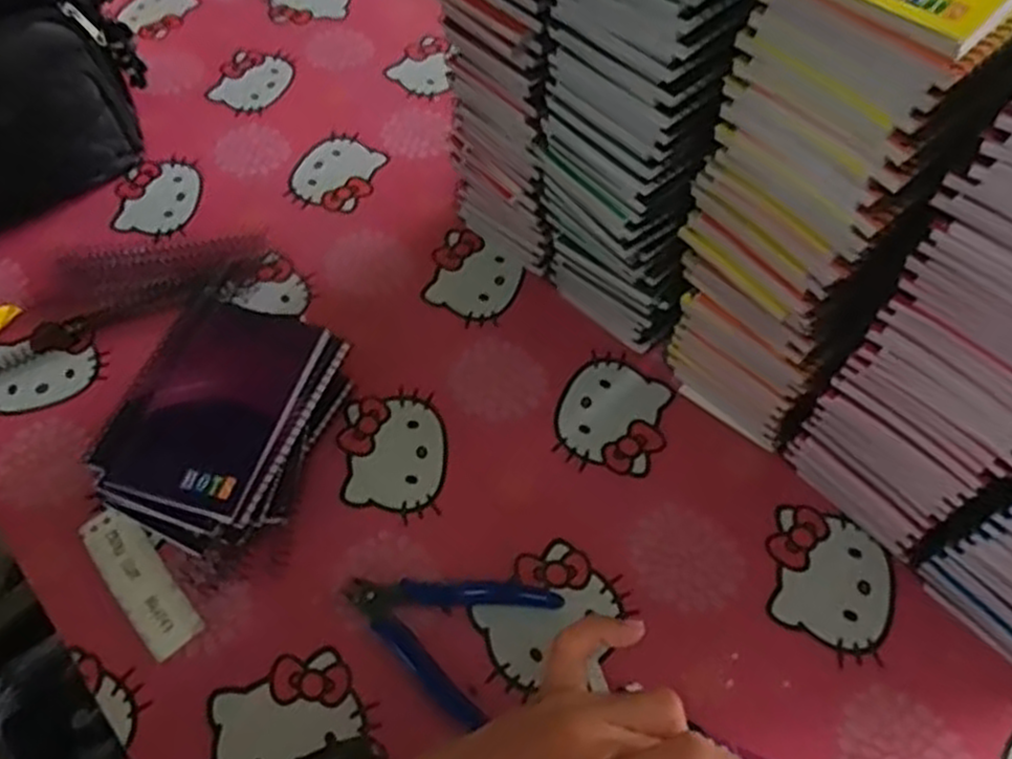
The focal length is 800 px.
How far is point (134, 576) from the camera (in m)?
0.481
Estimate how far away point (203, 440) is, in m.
0.465
